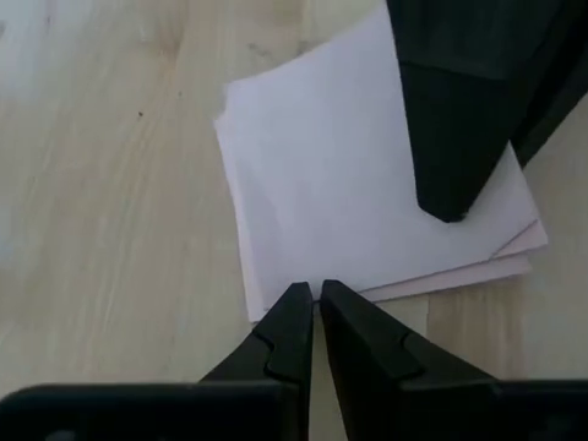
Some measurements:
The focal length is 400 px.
1. Please tell me the depth of pixel [244, 109] as seen from the camera.
I'd estimate 0.118 metres.
2. distance camera pixel [199, 148]
Close to 0.116 metres.
3. If you measured straight from pixel [489, 273] to pixel [496, 364] with a ruler, what would you get?
Looks like 0.021 metres.
4. what is distance of pixel [328, 42] to the camera
Maybe 0.125 metres.
5. Say how far pixel [199, 148] is from pixel [244, 109].
Around 0.018 metres, point to point.
6. Checking: how far is pixel [103, 110] from my camera right now?
Roughly 0.126 metres from the viewpoint.
7. Give me the range from the camera to pixel [489, 273].
0.097 metres or so.
